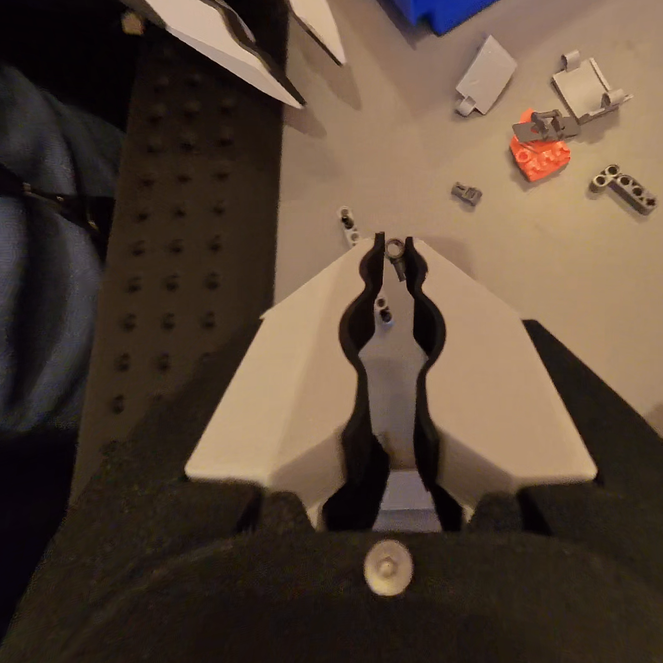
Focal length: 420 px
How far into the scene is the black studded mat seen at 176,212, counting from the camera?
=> The depth is 9.7 inches.
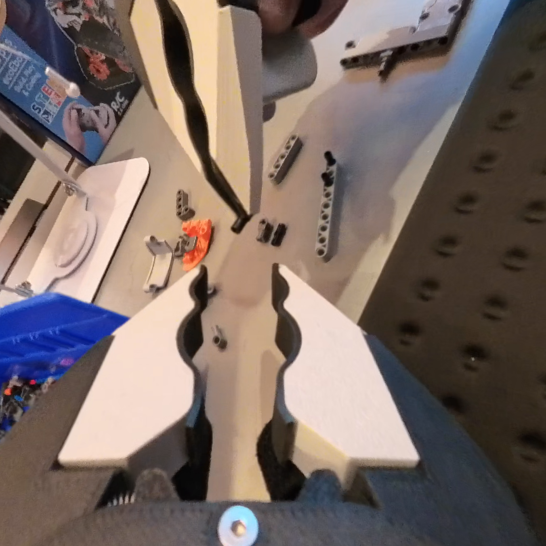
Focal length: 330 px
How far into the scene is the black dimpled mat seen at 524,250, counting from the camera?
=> The depth is 5.5 inches.
